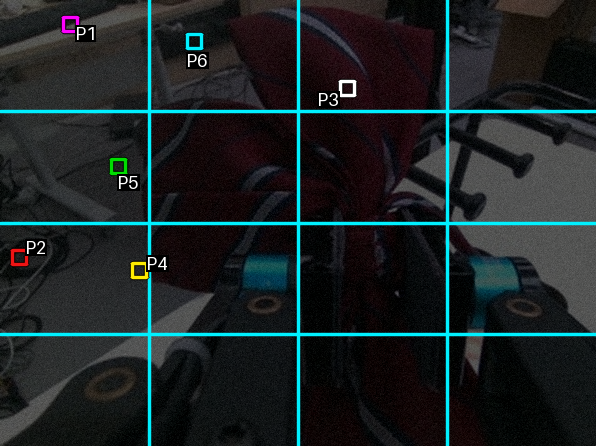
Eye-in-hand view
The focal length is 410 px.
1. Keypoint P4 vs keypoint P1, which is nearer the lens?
keypoint P1
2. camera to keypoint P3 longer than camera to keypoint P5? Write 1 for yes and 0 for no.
0
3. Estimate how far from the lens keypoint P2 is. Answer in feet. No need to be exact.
5 feet
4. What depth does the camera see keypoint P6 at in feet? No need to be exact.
8 feet
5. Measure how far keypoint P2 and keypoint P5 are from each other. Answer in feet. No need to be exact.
2 feet
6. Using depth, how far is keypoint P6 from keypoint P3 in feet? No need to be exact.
9 feet
